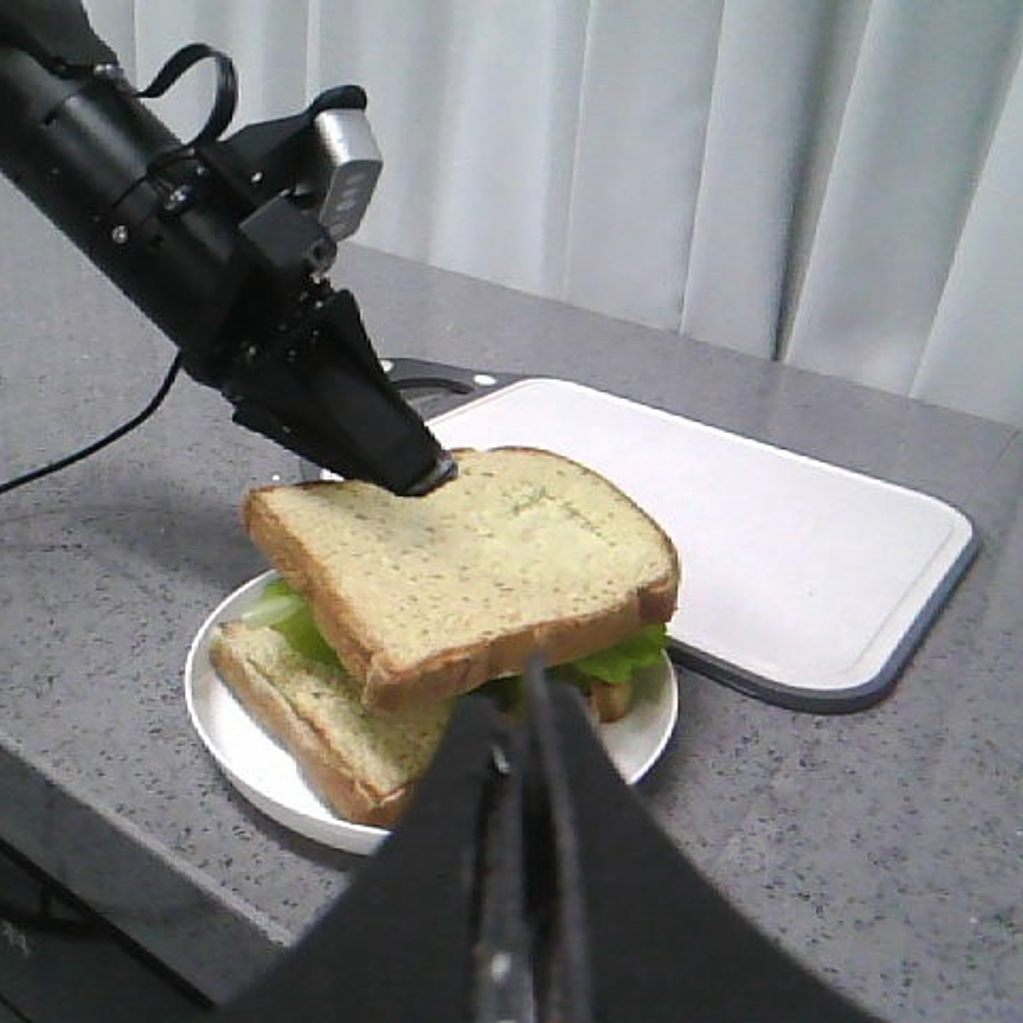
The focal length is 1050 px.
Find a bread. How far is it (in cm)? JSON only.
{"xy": [435, 591], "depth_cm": 35.2}
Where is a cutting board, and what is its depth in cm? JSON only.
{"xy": [819, 565], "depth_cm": 52.1}
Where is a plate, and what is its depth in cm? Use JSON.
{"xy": [252, 757], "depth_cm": 36.4}
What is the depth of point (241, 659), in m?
0.381
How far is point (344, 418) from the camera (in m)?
0.376
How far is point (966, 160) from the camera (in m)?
0.724
